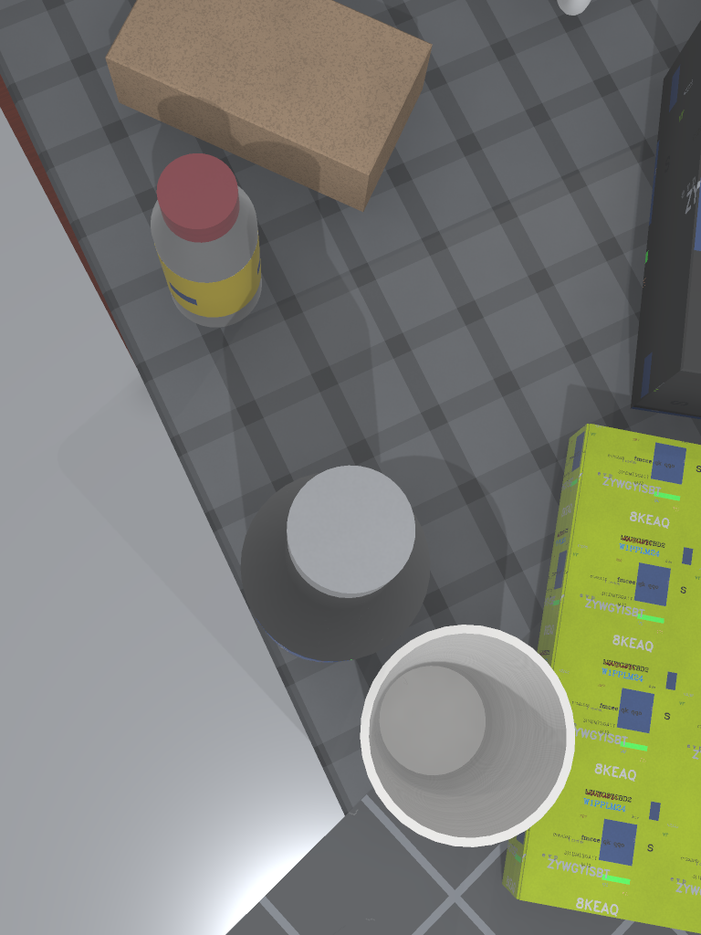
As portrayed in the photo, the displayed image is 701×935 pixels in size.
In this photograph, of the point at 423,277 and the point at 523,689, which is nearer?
the point at 523,689

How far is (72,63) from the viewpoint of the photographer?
521mm

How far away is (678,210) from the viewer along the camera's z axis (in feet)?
1.56

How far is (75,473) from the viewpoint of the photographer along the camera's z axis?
1342 mm

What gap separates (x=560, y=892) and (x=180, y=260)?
0.29m

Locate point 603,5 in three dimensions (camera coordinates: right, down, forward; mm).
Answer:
(125, -227, 540)

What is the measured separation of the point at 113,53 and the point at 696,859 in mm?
417

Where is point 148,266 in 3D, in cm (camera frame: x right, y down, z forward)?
(-9.3, -9.3, 50.5)

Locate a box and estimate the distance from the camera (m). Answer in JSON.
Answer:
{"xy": [276, 84], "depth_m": 0.480}

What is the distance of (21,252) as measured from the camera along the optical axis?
1388mm

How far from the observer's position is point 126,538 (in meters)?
1.33

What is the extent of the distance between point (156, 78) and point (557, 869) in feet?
1.22

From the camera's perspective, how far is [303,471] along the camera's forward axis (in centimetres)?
49.1

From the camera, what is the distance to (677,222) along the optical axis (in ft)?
1.55

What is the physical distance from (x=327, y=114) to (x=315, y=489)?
273 mm

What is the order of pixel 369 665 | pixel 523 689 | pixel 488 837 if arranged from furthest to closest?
1. pixel 369 665
2. pixel 523 689
3. pixel 488 837

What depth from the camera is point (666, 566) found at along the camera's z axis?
0.46m

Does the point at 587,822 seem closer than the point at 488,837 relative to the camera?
No
